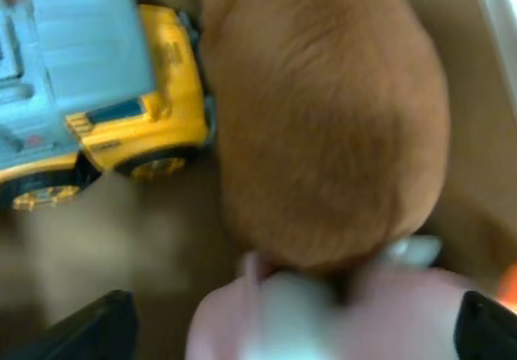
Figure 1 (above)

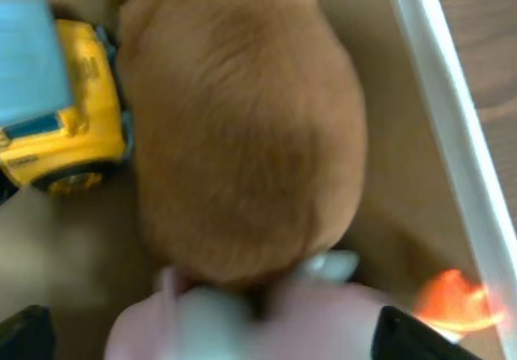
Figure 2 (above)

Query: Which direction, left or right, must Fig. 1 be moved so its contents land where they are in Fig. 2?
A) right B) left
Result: B) left
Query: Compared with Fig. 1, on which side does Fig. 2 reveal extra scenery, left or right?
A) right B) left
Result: A) right
